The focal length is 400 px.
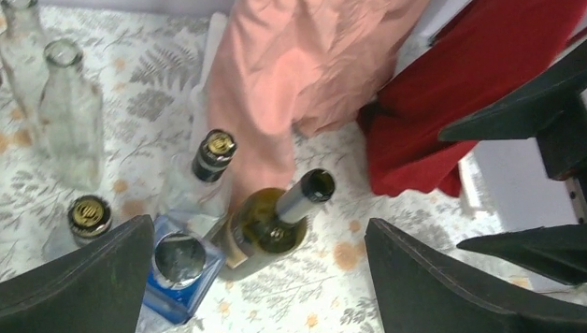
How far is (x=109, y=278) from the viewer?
0.338 ft

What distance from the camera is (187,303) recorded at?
0.877 ft

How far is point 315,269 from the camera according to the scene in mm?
619

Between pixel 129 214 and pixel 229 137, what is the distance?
0.289 m

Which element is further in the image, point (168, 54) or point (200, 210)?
point (168, 54)

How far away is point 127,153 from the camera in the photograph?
57.4 cm

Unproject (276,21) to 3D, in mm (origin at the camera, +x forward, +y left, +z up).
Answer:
(306, 14, 109)

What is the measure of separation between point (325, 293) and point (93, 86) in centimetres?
43.0

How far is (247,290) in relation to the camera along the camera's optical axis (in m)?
0.564

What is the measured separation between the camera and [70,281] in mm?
83

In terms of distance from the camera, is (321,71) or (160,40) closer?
(321,71)

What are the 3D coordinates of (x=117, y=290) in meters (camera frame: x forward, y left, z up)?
(0.108, 0.049, -0.035)

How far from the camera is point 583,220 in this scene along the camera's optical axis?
287 mm

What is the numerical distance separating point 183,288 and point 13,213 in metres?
0.354

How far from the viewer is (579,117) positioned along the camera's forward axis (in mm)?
285

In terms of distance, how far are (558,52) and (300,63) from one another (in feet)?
0.823

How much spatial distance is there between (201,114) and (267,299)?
0.972 feet

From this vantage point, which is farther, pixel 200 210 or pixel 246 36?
pixel 200 210

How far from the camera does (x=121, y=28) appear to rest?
2.150 feet

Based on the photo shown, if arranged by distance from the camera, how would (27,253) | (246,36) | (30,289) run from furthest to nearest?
(27,253) > (246,36) > (30,289)

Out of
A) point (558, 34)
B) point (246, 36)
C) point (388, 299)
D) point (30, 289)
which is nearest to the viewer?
point (30, 289)

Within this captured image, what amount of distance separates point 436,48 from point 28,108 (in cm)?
59.7

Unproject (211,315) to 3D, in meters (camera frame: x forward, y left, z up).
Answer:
(0.531, 0.111, -0.201)
